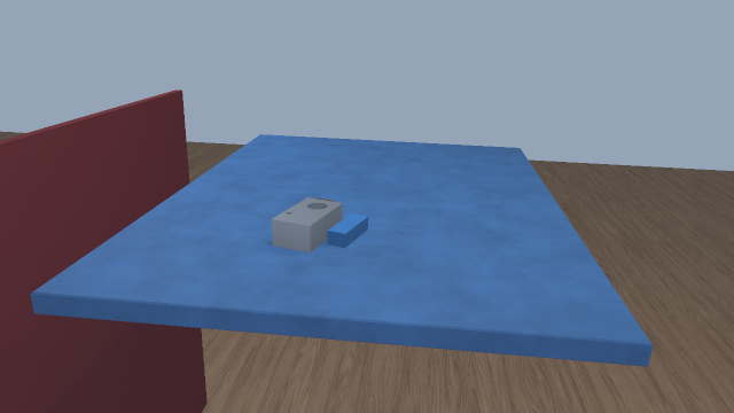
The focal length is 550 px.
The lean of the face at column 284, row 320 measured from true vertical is 2°.
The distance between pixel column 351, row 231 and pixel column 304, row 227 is 7.8 cm.
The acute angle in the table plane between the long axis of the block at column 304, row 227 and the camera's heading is 21°.
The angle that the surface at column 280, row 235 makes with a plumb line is 0°.
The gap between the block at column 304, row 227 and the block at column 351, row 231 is 0.8 cm.
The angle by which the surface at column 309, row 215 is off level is 3°.
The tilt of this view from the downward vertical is 71°.
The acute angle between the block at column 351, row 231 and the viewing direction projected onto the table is 23°.
